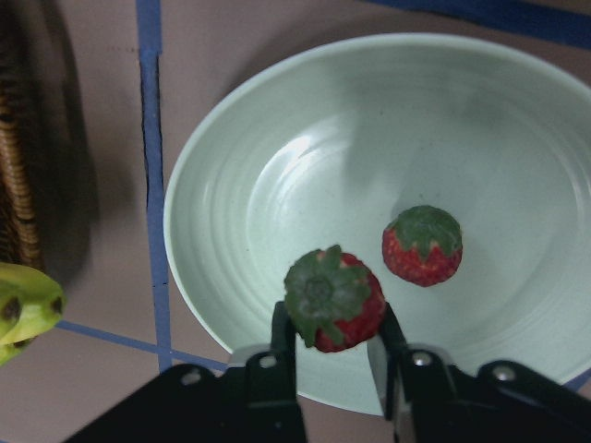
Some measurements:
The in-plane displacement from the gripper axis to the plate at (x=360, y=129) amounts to 1.0 centimetres to the right and 7.1 centimetres up.
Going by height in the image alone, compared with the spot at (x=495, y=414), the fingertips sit higher.
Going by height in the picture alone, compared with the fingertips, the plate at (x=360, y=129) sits higher.
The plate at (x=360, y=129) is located 7.4 centimetres from the end effector's fingertips.
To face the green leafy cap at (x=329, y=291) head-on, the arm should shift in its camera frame up.
